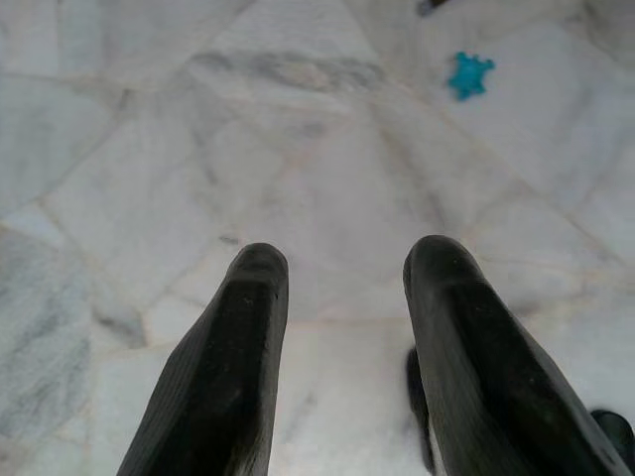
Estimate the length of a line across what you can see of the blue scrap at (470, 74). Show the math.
Real size ≈ 9.3 cm
Edges: (464, 100), (476, 55)
Size in pixels = √((476 − 464)² + (100 − 55)²) = 47 px
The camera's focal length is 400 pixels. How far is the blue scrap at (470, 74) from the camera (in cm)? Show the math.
Depth = focal length × real size / size in pixels = 400 × 9.3 / 47 = 79.1 cm
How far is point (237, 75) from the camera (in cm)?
81.3
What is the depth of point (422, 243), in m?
0.097
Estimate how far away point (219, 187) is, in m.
0.743
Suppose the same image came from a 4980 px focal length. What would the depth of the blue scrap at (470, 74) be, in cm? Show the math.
Depth = focal length × real size / size in pixels = 4980 × 9.3 / 47 = 985.4 cm
